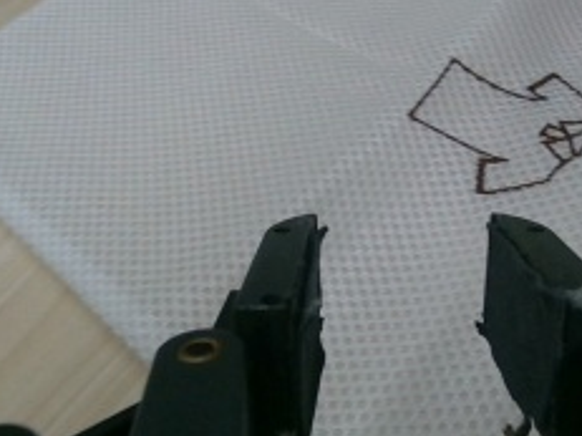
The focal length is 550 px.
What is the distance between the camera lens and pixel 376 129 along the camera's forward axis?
8.16 inches

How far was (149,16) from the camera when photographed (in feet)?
0.86

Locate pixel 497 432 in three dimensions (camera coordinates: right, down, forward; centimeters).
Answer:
(5.8, 6.0, 14.7)

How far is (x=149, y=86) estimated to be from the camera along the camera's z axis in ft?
0.78

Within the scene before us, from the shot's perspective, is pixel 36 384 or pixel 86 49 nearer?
pixel 36 384

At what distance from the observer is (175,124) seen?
0.741ft

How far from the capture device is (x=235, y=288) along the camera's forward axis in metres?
0.18

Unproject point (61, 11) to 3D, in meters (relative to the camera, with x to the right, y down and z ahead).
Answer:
(-0.107, -0.098, 0.273)

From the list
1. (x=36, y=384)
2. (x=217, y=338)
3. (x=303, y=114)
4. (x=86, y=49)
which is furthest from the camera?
(x=86, y=49)

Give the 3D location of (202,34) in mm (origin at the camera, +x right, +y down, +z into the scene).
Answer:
(-38, -82, 250)

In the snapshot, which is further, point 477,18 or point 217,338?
point 477,18

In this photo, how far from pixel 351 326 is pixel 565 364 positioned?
0.10m

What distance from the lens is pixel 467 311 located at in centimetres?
16.7

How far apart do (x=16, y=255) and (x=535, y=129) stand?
19.4 centimetres

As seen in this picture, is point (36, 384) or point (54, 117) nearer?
point (36, 384)

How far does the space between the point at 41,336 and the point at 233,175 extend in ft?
0.27

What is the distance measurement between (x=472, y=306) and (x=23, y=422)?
0.466 ft

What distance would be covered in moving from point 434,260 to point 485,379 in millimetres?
41

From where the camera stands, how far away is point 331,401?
0.529 ft

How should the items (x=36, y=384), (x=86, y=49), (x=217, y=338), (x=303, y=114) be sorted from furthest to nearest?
1. (x=86, y=49)
2. (x=303, y=114)
3. (x=36, y=384)
4. (x=217, y=338)

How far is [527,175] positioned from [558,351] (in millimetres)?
130

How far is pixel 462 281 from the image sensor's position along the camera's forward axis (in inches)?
6.77

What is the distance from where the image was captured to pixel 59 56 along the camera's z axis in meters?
0.26
